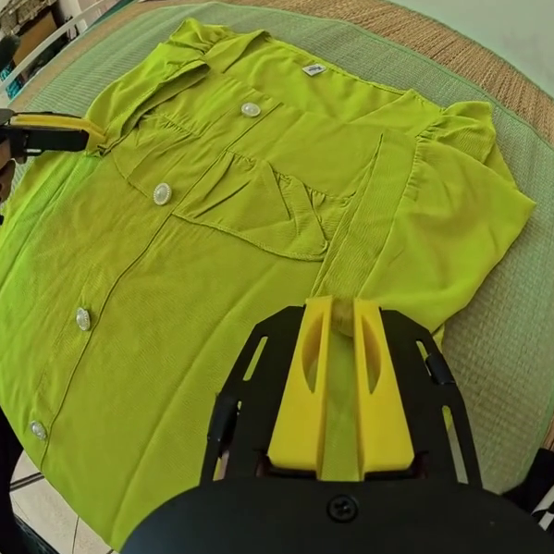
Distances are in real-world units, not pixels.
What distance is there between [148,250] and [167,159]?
103 millimetres

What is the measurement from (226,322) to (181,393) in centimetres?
6.6

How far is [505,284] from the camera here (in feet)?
0.60

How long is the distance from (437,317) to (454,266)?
5.0 cm

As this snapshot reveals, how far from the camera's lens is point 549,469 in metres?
0.11

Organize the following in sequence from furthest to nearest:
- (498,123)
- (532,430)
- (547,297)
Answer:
(498,123) → (547,297) → (532,430)

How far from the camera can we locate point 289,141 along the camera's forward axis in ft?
0.82

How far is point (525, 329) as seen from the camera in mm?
168

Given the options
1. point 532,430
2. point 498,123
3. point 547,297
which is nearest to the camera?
point 532,430

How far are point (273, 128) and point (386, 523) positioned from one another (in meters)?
0.31

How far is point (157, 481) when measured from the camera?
0.17 meters

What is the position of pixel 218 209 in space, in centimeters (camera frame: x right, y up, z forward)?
(-5.3, 6.0, 23.3)

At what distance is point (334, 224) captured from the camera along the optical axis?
215mm

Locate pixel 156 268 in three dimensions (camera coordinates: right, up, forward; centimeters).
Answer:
(-10.5, 0.9, 22.1)

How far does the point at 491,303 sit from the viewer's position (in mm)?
181

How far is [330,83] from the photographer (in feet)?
0.93

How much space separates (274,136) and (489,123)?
0.25m

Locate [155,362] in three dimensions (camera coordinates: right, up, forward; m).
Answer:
(-0.100, -0.064, 0.196)

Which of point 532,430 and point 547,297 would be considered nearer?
point 532,430

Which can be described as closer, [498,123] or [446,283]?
[446,283]

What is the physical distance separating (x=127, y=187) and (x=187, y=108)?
4.64 inches

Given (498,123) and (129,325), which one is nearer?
(129,325)

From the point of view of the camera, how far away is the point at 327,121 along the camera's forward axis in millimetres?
259
